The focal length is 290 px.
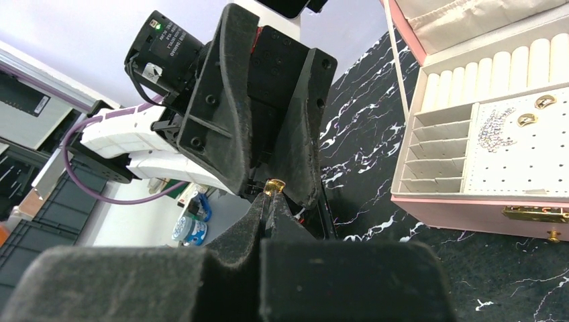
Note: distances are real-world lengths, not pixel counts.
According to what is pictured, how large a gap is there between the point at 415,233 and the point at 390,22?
0.791ft

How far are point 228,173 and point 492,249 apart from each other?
270 millimetres

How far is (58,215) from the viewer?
7.010 ft

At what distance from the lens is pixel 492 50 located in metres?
0.29

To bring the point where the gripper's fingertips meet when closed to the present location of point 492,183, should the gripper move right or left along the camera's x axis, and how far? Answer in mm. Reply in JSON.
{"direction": "right", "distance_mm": 171}

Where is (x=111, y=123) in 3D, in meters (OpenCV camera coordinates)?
(-0.244, -0.057, 0.407)

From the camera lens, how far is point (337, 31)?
2.057 feet

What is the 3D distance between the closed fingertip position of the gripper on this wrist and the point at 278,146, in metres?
0.06

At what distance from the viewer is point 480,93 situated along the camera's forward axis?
0.28 meters

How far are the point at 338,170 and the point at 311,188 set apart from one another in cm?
35.6

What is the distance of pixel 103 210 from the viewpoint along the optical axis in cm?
234.5

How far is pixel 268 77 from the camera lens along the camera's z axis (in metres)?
0.20

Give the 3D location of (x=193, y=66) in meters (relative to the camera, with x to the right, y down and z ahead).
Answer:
(-0.079, -0.085, 0.251)

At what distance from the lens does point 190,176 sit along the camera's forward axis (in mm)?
474

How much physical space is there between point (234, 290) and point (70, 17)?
2.442ft

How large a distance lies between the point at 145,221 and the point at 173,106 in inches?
99.07

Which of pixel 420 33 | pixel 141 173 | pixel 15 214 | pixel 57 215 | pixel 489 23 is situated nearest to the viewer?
pixel 489 23

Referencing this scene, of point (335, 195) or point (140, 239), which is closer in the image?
point (335, 195)

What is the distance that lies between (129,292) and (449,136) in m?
0.32

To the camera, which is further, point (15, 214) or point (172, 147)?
point (15, 214)

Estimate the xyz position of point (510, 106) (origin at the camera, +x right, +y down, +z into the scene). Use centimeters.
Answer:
(19.5, -5.0, 24.9)

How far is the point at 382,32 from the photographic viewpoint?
603mm

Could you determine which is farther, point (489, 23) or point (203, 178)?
point (203, 178)

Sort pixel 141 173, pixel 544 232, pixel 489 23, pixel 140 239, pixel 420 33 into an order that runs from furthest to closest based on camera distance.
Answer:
1. pixel 140 239
2. pixel 141 173
3. pixel 420 33
4. pixel 489 23
5. pixel 544 232

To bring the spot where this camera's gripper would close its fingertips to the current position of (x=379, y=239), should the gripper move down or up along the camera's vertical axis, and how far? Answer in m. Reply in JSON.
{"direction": "down", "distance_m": 0.081}

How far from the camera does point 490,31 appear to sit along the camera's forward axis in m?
0.30

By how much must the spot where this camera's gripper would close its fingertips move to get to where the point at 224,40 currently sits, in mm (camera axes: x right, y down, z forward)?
(-29, -92, 26)
